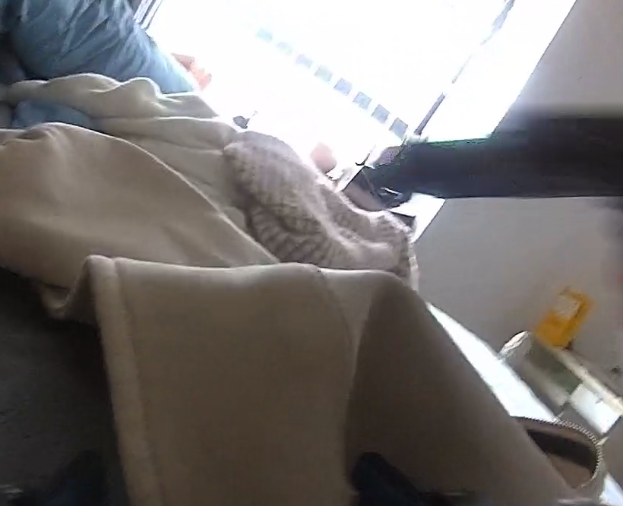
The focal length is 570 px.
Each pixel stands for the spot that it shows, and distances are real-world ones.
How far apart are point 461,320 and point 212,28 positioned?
74.37 inches

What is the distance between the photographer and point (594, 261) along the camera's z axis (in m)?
2.521

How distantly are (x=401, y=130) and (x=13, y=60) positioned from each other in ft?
8.456

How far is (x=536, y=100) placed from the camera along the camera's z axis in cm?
239.4

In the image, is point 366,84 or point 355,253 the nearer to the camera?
point 355,253

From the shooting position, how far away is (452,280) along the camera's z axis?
247.7cm

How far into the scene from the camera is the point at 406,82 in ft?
9.750

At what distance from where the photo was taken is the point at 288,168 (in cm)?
61.2

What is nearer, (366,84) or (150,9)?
(150,9)

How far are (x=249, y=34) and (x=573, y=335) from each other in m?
2.156

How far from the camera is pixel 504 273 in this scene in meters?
2.493

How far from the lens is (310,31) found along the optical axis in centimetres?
283.2

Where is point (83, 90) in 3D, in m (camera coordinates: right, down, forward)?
(-0.253, -0.193, 0.596)

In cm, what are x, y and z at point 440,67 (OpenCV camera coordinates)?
(72.1, -102.4, 295.0)

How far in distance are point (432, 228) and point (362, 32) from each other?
1.161 m

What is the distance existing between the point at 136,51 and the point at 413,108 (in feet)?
7.488

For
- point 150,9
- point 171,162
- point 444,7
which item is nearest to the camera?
point 171,162

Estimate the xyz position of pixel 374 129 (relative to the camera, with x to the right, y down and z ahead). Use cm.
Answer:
(35.0, -66.6, 300.3)

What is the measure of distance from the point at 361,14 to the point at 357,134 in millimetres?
655

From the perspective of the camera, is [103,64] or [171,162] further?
[103,64]

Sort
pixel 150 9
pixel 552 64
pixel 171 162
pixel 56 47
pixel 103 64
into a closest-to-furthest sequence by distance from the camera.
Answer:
pixel 171 162
pixel 56 47
pixel 103 64
pixel 150 9
pixel 552 64

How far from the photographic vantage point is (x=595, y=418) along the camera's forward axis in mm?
1924

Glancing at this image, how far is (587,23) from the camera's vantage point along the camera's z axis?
2345mm
